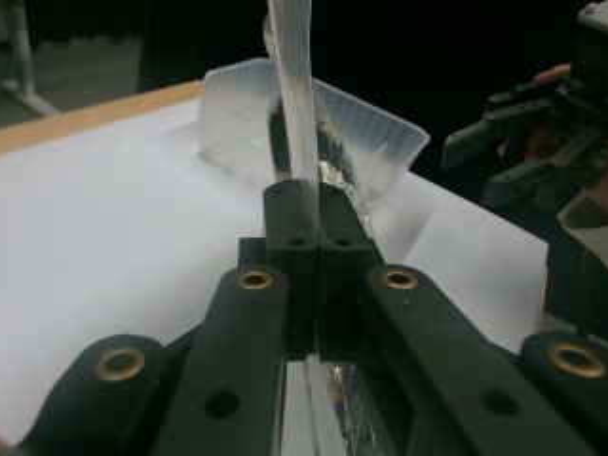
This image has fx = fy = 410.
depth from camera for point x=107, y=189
38.7 cm.
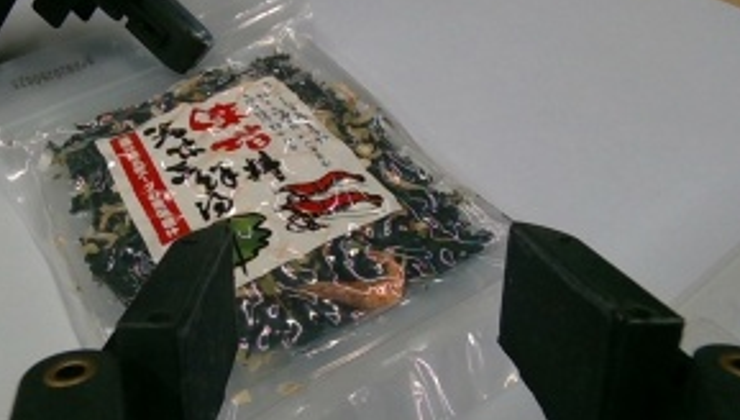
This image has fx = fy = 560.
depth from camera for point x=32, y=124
28.9 cm.
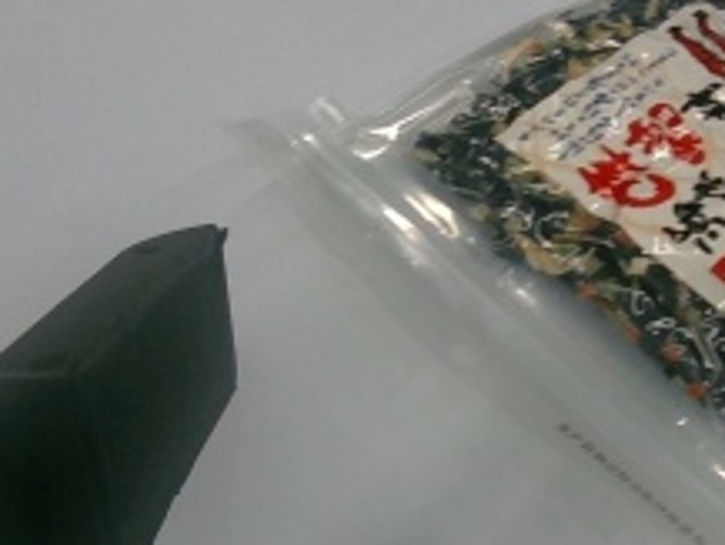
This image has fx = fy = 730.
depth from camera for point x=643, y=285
20.3 cm.
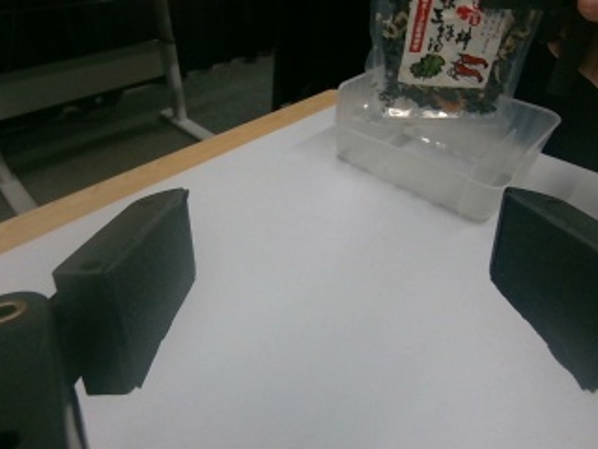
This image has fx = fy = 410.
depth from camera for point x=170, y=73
180.5 cm.
